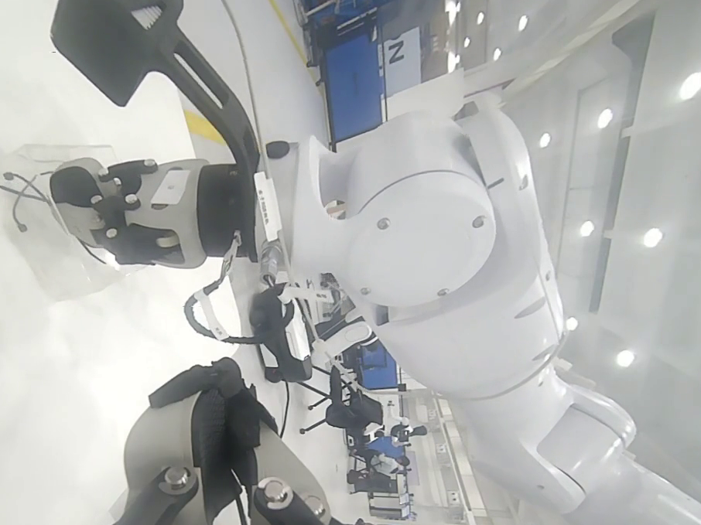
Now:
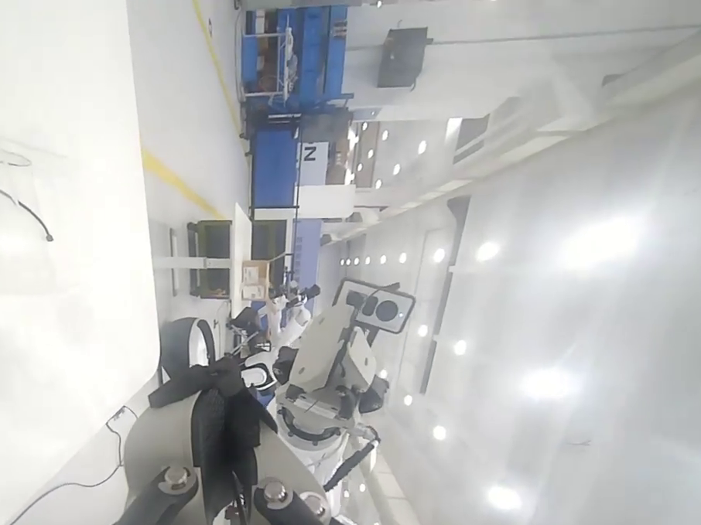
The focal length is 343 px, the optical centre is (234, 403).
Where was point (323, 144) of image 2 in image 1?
[413, 33]
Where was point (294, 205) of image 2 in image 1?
[383, 122]
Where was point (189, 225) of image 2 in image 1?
hidden
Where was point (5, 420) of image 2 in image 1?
[94, 411]
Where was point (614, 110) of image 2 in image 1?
out of view
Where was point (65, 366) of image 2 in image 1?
[142, 354]
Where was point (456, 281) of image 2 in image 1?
[636, 147]
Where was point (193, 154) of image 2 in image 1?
[258, 106]
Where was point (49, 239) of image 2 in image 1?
hidden
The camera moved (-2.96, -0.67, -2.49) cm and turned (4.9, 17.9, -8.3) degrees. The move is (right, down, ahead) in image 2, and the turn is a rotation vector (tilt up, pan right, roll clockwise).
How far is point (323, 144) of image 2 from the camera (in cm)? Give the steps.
Match in image 1: (413, 33)
Lens distortion: small
Corrected for the turn = (413, 33) rotated by (-4.9, -17.9, 8.3) degrees = (323, 144)
Parallax in x = 323 - 323 = 0 px, too small to triangulate
Depth by eye: about 531.3 cm
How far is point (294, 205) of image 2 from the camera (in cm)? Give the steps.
Match in image 1: (383, 122)
Lens distortion: small
Corrected for the turn = (383, 122) rotated by (-4.9, -17.9, 8.3) degrees = (294, 203)
Parallax in y = 203 - 205 = -2 px, too small to triangulate
Depth by eye: about 549.3 cm
